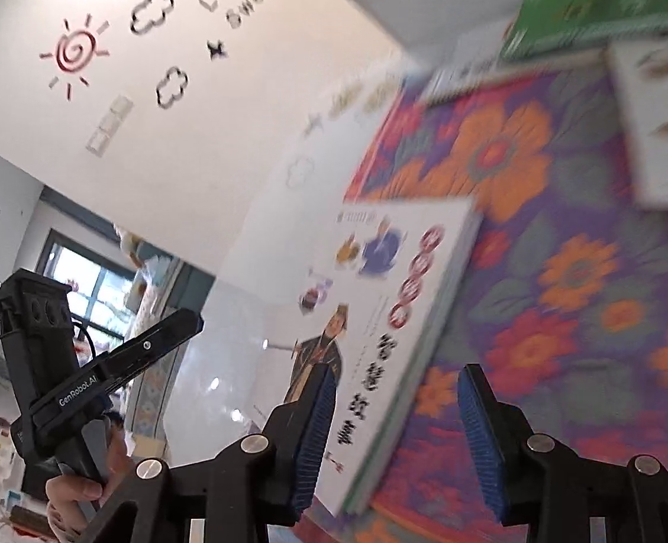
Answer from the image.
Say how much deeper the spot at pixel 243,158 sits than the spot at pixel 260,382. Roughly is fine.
Around 117 cm
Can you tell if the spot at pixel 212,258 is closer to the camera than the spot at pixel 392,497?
No
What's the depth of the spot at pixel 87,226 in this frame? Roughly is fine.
Around 362 cm
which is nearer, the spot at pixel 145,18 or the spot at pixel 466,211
The spot at pixel 466,211
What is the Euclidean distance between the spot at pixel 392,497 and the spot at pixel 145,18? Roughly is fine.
Around 180 cm
